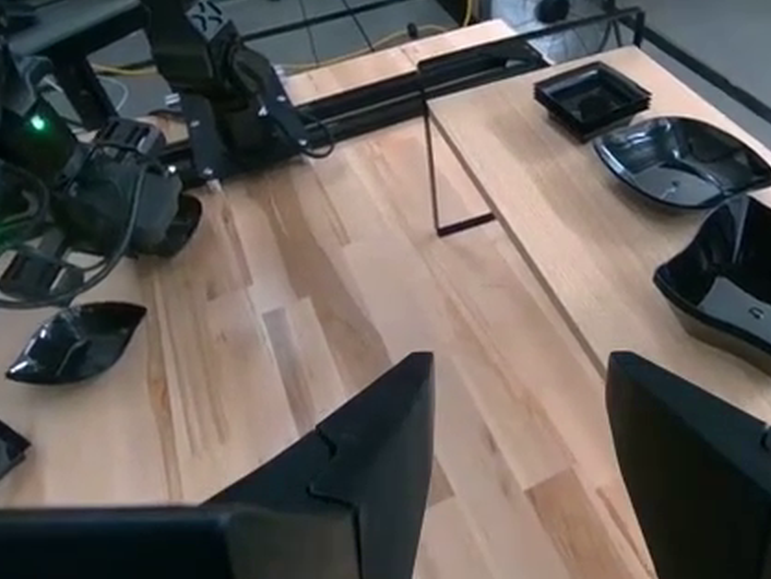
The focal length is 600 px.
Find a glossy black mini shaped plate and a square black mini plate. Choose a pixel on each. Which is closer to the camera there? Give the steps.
Glossy black mini shaped plate: pixel (770, 286), depth: about 32.2 cm
Square black mini plate: pixel (591, 96), depth: about 44.4 cm
Compare the depths: 32.2 < 44.4
Closer to the camera: glossy black mini shaped plate
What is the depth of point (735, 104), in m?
2.210
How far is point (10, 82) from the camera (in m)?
0.394
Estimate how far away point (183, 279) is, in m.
0.579
